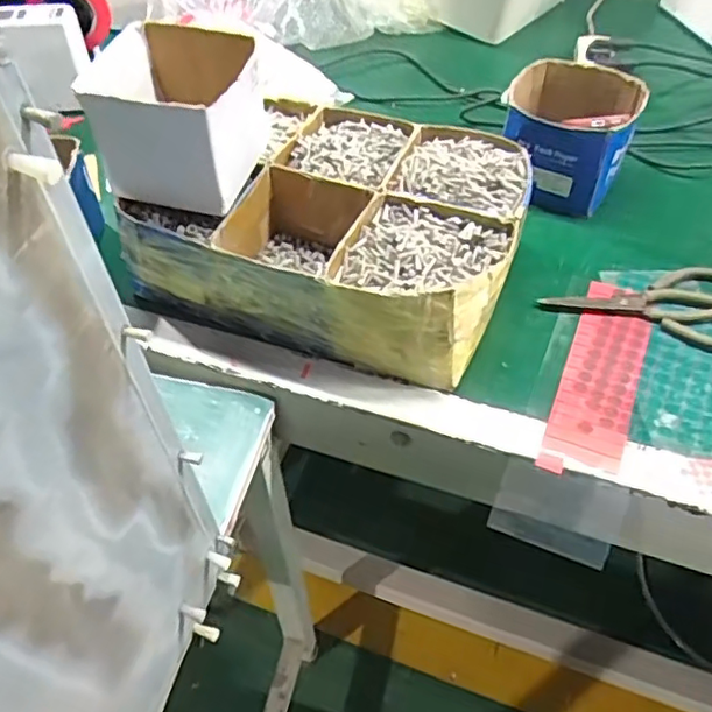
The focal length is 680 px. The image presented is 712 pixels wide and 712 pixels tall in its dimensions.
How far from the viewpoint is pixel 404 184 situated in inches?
26.34

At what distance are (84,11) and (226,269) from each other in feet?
2.016

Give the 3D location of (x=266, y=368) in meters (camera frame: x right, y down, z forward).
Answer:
(-0.089, 0.012, 0.667)

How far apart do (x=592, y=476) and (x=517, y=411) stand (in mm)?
84

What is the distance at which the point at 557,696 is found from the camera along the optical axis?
115.4cm

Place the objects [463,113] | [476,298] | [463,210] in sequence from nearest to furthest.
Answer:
[476,298]
[463,210]
[463,113]

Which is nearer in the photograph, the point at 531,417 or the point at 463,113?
the point at 531,417

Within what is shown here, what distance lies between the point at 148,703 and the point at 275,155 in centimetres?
53.2

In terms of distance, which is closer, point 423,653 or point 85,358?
point 85,358

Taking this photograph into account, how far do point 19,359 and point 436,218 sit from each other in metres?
0.453

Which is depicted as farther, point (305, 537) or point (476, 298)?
point (305, 537)

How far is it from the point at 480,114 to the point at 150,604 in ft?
2.498

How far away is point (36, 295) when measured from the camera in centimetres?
26.7

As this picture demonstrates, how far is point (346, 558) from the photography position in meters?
1.192

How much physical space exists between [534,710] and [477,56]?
1.076m

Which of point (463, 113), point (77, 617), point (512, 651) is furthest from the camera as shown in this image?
point (512, 651)

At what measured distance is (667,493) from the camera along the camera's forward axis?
22.77 inches

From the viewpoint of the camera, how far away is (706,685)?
1.048 metres

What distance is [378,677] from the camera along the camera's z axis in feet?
3.908

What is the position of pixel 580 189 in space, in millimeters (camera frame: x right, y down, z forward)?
(265, -198, 809)

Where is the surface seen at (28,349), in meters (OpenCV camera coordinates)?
(-0.133, -0.003, 0.269)

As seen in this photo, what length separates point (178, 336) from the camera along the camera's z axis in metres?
0.698

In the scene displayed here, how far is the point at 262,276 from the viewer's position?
612mm
